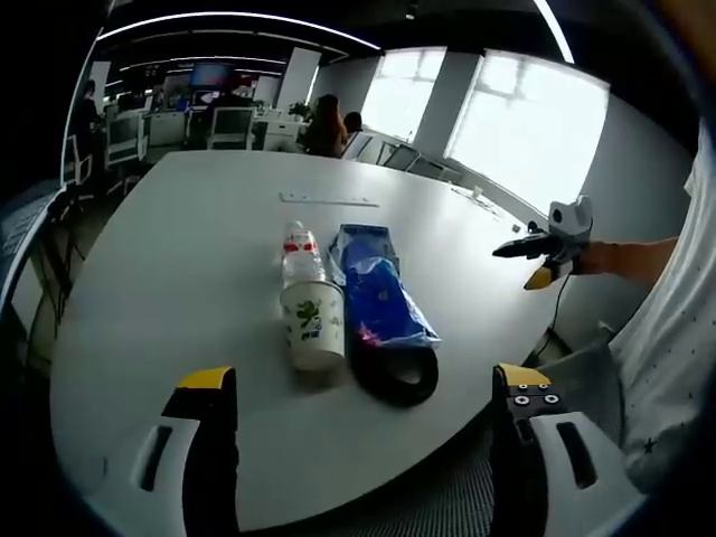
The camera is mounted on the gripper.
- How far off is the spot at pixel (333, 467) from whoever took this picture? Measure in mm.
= 150
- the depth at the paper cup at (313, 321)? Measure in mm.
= 218
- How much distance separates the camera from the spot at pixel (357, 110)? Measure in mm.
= 4160
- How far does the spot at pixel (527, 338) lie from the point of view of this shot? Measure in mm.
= 385
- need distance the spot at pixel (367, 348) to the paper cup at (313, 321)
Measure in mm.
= 85
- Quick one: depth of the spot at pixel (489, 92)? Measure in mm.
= 2010
